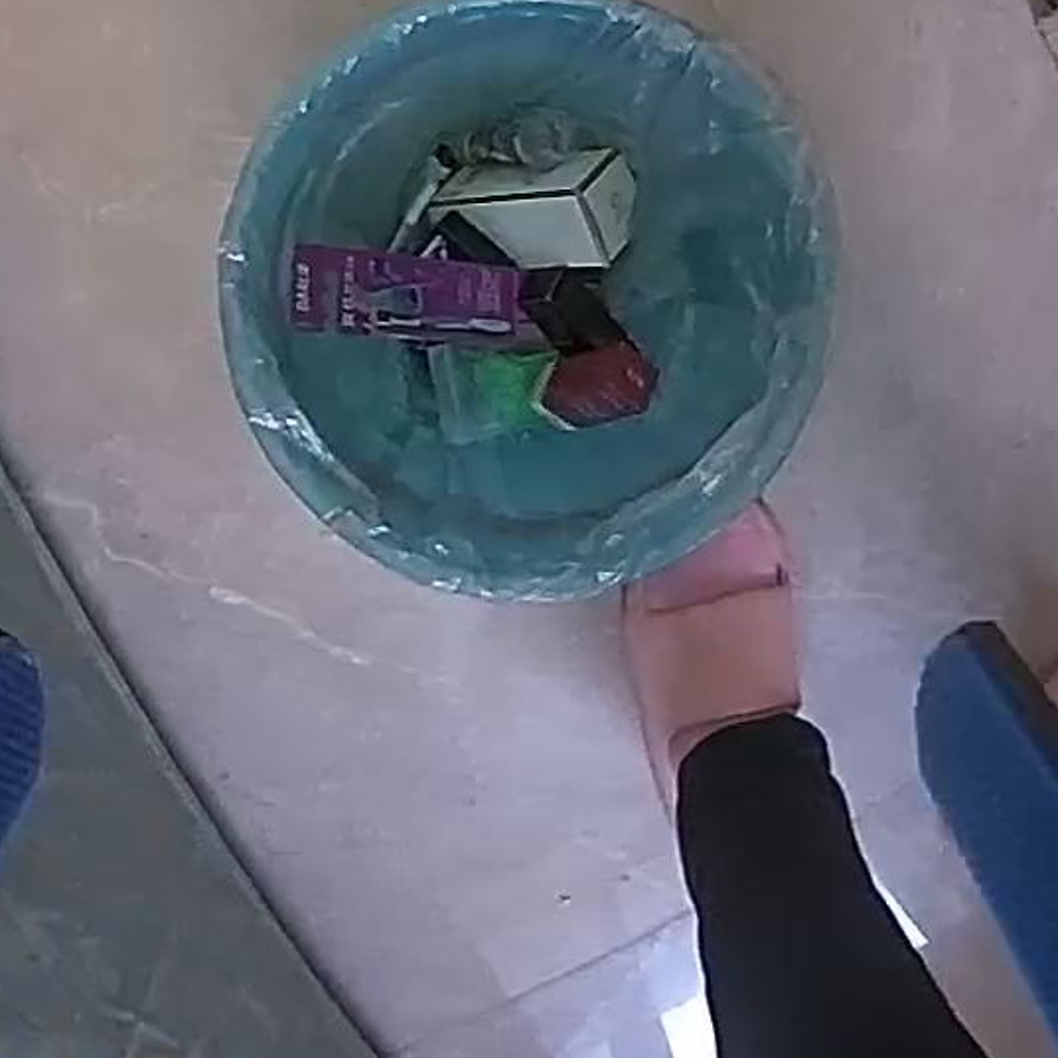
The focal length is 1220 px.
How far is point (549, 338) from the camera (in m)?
0.649
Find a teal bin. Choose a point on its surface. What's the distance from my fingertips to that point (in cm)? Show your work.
Where the fingertips would meet: pixel (485, 666), depth ≈ 13.1 cm
Teal bin: pixel (723, 285), depth ≈ 55.0 cm
Ahead = object depth - fingertip depth = 55.0 - 13.1 = 41.9 cm
Right of the fingertips ≈ 10.8 cm
Down from the fingertips ≈ -6.4 cm
Total distance = sqrt(ahead^2 + right^2 + down^2) = sqrt(41.9^2 + 10.8^2 + (-6.4)^2) = 43.7 cm
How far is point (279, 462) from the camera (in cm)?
45.5
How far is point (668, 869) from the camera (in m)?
0.749
